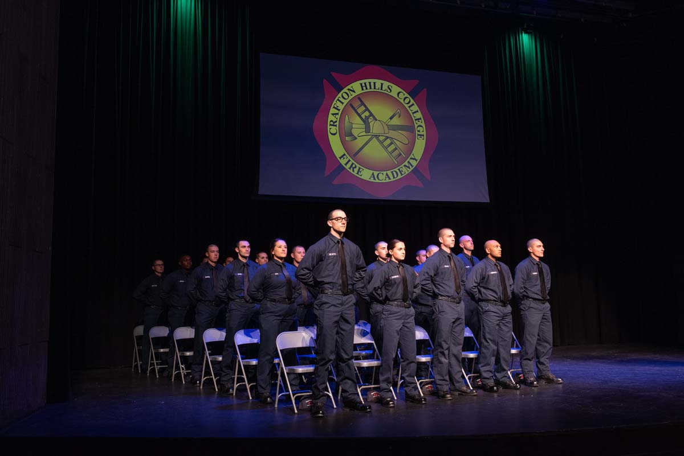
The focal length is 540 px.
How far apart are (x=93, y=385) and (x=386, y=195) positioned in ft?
17.9

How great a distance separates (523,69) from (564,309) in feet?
17.1

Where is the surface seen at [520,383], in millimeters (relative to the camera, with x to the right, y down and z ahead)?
(2155, 1883, 6527)

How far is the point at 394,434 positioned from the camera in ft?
13.4

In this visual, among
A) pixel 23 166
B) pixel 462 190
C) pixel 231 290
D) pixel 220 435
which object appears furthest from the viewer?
pixel 462 190

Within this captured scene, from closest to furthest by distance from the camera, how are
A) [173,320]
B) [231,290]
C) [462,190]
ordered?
1. [231,290]
2. [173,320]
3. [462,190]

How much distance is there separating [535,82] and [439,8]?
111 inches

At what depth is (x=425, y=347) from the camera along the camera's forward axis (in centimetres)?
753

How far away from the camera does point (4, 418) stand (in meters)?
4.54

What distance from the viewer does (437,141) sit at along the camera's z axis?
10.2 meters

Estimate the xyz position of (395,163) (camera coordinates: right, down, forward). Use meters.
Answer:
(0.96, -1.17, 9.77)

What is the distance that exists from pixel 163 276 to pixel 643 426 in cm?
697

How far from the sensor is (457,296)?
19.9ft

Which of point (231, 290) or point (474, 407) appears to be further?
point (231, 290)

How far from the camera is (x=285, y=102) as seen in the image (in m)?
9.43

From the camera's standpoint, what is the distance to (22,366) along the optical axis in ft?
16.3

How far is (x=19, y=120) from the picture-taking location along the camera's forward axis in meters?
5.00

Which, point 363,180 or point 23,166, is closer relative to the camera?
point 23,166

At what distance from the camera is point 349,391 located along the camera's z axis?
5133 millimetres

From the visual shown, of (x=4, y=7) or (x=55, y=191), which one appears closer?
(x=4, y=7)

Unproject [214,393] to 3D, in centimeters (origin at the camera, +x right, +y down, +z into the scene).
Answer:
(-149, 194, 629)

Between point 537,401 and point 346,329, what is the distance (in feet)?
6.76

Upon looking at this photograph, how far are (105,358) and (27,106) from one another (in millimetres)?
4984
